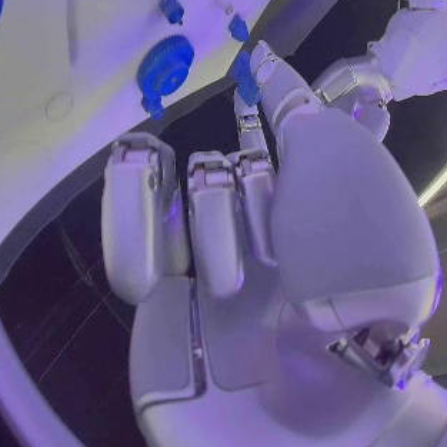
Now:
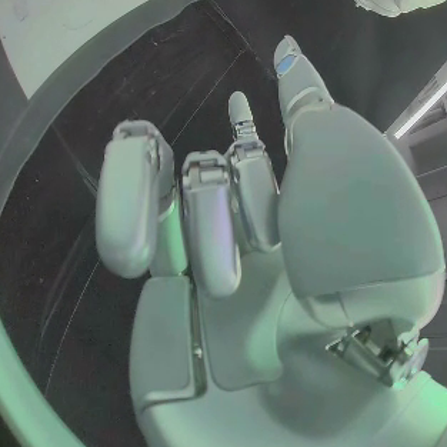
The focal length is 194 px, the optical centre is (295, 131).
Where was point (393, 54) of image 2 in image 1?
[404, 146]
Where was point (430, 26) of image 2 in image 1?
[443, 113]
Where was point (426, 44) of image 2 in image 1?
[438, 133]
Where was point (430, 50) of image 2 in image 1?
[443, 138]
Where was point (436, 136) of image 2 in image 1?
[444, 213]
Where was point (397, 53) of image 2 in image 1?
[409, 144]
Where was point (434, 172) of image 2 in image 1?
[443, 252]
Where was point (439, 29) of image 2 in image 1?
out of view
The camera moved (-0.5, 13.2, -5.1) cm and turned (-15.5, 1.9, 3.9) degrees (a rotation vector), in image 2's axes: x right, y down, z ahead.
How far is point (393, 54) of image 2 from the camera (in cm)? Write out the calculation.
Same point in image 1: (404, 146)
Lens distortion: too large to triangulate
Depth by eye: about 111.0 cm
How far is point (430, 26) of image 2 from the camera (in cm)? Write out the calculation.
Same point in image 1: (443, 113)
Lens distortion: too large to triangulate
Depth by eye: about 101.7 cm
